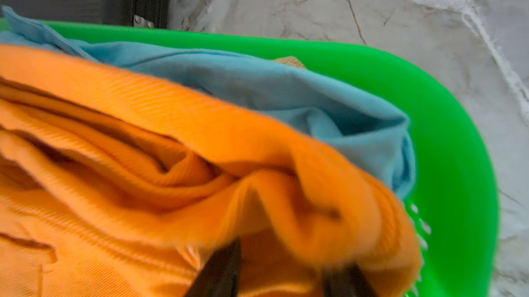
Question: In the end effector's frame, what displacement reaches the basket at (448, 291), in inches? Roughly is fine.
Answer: right 3 inches; down 1 inch; back 0 inches

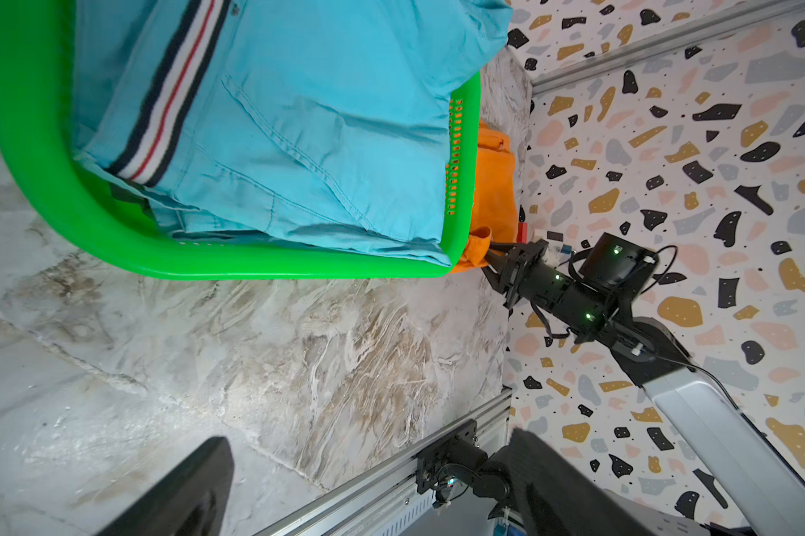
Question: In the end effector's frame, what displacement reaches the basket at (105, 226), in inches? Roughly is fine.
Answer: left 5 inches; up 2 inches; forward 3 inches

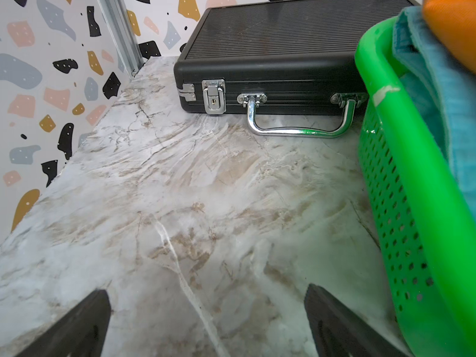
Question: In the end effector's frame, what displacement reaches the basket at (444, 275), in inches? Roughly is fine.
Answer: right 3 inches; up 1 inch; back 1 inch

